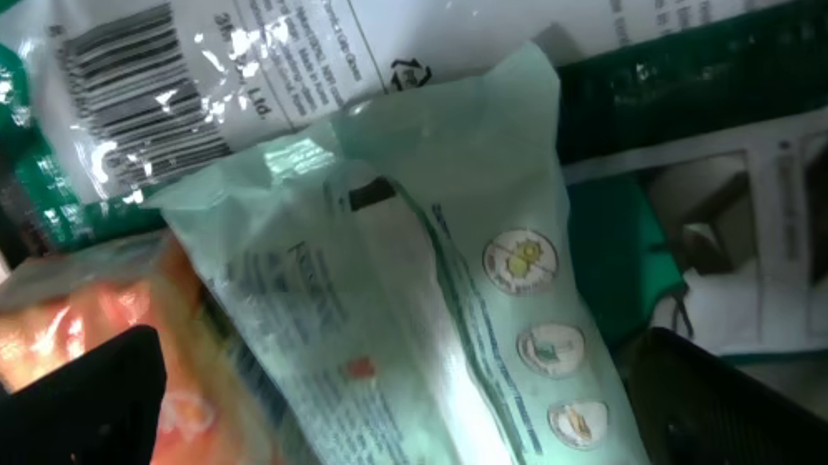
For the jaws to reach the white printed pack seen at (306, 2), they need to travel 1 in left, 2 in up and 2 in forward.
In this camera frame, the fingers aim at the pale green wipes packet seen at (373, 231) once they move up.
